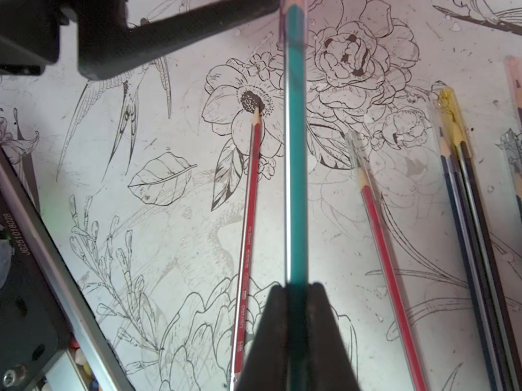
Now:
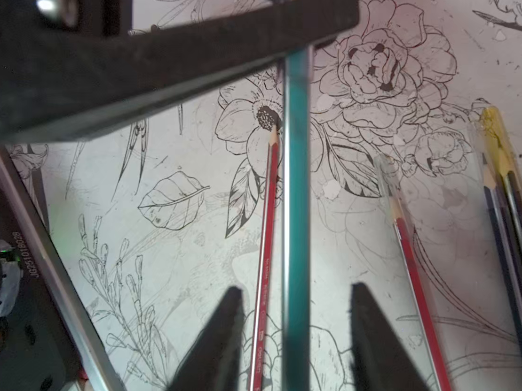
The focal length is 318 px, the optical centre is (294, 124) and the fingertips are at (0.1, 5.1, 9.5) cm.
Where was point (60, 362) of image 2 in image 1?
[52, 331]
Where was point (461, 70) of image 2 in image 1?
[422, 57]
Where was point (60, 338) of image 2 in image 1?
[51, 308]
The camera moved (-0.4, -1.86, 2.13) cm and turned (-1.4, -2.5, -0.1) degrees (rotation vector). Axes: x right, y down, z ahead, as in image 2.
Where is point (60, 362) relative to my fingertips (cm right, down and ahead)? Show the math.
Same point in image 1: (52, 331)
Lens distortion: small
With the camera's turn undone = (52, 331) rotated by (1.4, 2.5, 0.1) degrees = (76, 314)
Parallax in y = 314 − 362 = -48 px
Pixels from centre = 314 − 124 = 190 px
Depth = (focal length × move down − pixels from centre × move ahead) ÷ parallax = (318 × (-1.86) − 190 × 2.13) ÷ (-48) = (-591.48 − 404.7) ÷ (-48) = -996.18 ÷ (-48) = 20.8 cm
Right of the camera ≈ -15.3 cm
Down from the camera ≈ 14.6 cm
From the fingertips = (right, down, depth) − fingertips = (-15.3, 14.6, 20.8) − (0.1, 5.1, 9.5) = (-15.4, 9.5, 11.3) cm
Between the fingers? no
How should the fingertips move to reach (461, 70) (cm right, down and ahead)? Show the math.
Same point in image 1: (422, 57)
Lens distortion: small
With the camera's turn undone = (422, 57) rotated by (1.4, 2.5, 0.1) degrees = (439, 48)
Parallax in x = 439 − 461 = -22 px
Pixels from centre = 439 − 294 = 145 px
Depth = (focal length × move right − pixels from centre × move ahead) ÷ parallax = (318 × (-0.4) − 145 × 2.13) ÷ (-22) = (-127.2 − 308.85) ÷ (-22) = -436.05 ÷ (-22) = 19.8 cm
Right of the camera ≈ 10.4 cm
Down from the camera ≈ -3.1 cm
From the fingertips = (right, down, depth) − fingertips = (10.4, -3.1, 19.8) − (0.1, 5.1, 9.5) = (10.3, -8.2, 10.3) cm
Between the fingers? no
